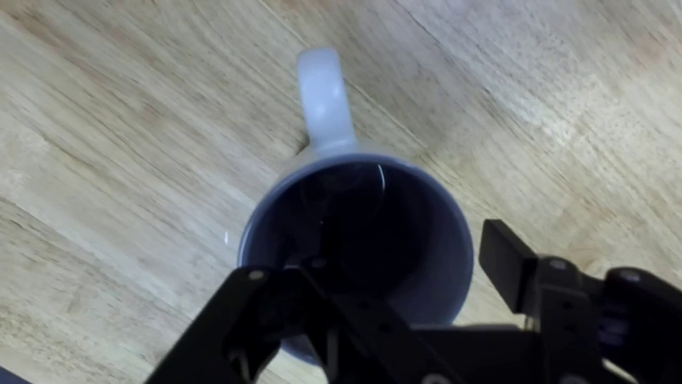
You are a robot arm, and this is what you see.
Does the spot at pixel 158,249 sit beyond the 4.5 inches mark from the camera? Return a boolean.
true

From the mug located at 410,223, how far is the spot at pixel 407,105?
A straight line from the mug located at 410,223 to the spot at pixel 407,105 would be 3.3 inches long.

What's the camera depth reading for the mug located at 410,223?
The mug located at 410,223 lies at roughly 8.2 inches from the camera.

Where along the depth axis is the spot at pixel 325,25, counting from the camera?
The camera's distance to the spot at pixel 325,25 comes out to 9.3 inches.

